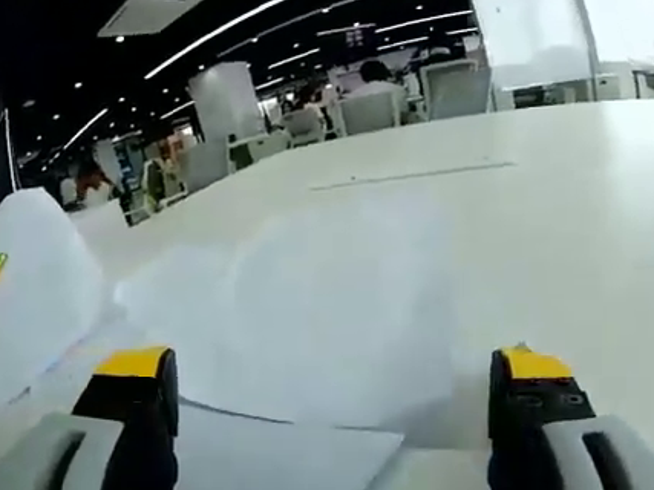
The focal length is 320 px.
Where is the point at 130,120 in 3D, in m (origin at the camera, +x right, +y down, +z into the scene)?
(-3.430, -2.062, 4.532)

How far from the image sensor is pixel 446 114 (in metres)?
1.093

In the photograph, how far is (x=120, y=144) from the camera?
460.5 centimetres

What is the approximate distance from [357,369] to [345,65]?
314.9 centimetres

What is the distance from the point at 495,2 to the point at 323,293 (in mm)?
1938

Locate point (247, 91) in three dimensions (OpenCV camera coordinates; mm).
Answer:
(-1520, -2858, 5430)

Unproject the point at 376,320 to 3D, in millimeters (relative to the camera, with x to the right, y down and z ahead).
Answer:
(27, 42, 174)

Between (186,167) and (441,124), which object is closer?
(441,124)

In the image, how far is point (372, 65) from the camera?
7.642 ft

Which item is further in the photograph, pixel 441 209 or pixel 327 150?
pixel 327 150

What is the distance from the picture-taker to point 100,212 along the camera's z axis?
171.9 cm

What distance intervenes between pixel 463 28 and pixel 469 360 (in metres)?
6.371

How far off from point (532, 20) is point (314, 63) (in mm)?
4374

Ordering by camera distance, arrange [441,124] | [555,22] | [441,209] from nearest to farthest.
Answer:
[441,209], [441,124], [555,22]

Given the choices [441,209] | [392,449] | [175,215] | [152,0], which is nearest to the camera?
[392,449]

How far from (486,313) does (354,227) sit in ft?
0.566

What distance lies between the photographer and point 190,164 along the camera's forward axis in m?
2.551

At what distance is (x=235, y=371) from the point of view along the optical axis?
161 mm

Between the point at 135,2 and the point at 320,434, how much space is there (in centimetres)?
352.5

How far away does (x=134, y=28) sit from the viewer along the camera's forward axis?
251.5cm

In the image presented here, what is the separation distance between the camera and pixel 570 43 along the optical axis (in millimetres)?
1318

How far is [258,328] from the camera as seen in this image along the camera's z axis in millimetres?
195

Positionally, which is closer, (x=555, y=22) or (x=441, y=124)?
(x=441, y=124)
